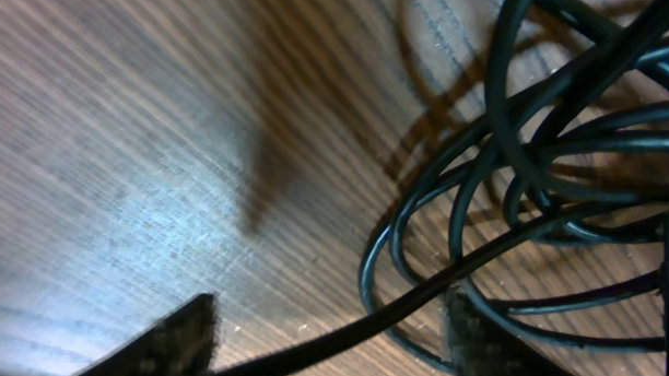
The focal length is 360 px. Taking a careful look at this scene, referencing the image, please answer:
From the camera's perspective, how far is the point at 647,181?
0.363 ft

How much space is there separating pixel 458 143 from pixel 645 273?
95 millimetres

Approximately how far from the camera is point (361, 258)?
0.12 meters

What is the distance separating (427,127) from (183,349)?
3.20 inches

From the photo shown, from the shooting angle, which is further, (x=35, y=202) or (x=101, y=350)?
(x=101, y=350)

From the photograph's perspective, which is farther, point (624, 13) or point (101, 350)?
point (101, 350)

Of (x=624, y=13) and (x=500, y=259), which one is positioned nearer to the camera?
(x=624, y=13)

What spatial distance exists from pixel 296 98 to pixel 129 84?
4.2cm

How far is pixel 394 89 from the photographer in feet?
0.31

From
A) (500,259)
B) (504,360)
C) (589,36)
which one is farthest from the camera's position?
(500,259)

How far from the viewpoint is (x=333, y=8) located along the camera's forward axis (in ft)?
0.28

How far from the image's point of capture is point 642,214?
4.53 inches

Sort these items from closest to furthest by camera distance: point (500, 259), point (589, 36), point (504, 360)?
point (504, 360)
point (589, 36)
point (500, 259)

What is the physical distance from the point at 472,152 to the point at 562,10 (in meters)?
0.04

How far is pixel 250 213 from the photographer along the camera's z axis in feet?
0.35

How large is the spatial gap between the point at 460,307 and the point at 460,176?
0.124 ft

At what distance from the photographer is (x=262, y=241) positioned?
0.11 m

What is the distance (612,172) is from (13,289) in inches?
7.68

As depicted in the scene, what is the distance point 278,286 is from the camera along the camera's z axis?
12.2cm

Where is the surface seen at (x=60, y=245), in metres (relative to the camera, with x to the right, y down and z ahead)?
(-0.085, 0.018, 0.109)

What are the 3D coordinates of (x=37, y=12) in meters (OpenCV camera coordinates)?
(-0.068, -0.040, 0.080)

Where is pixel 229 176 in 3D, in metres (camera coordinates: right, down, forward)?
(-0.030, -0.003, 0.102)

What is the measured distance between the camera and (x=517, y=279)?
4.98 inches
